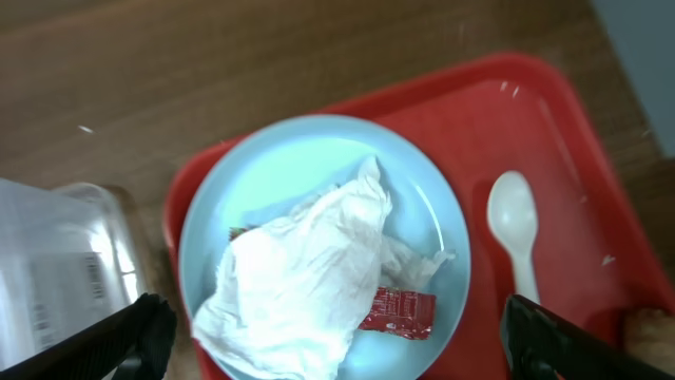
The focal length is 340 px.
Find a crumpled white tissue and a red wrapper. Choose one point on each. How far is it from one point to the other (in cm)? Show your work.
Crumpled white tissue: at (296, 274), depth ≈ 21.0 cm
Red wrapper: at (401, 314), depth ≈ 19.7 cm
Difference across the image ≈ 6.5 cm
Depth difference = 21.0 - 19.7 = 1.3 cm
Total distance = √(difference across the image² + depth difference²) = √(6.5² + 1.3²) = 6.6 cm
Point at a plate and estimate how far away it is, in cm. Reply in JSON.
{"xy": [316, 169], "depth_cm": 23.7}
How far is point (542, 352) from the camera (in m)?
0.076
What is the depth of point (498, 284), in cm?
23.0
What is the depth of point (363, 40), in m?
0.264
